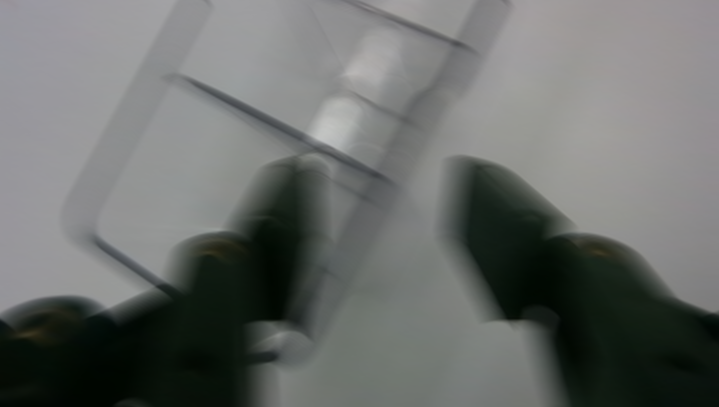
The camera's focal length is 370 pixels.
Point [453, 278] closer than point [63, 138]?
Yes.

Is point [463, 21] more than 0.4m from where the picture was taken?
No.

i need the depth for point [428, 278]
0.170m.

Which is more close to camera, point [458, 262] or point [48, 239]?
Point [458, 262].

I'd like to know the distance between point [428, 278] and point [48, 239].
0.216m.

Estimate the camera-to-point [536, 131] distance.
0.169m.

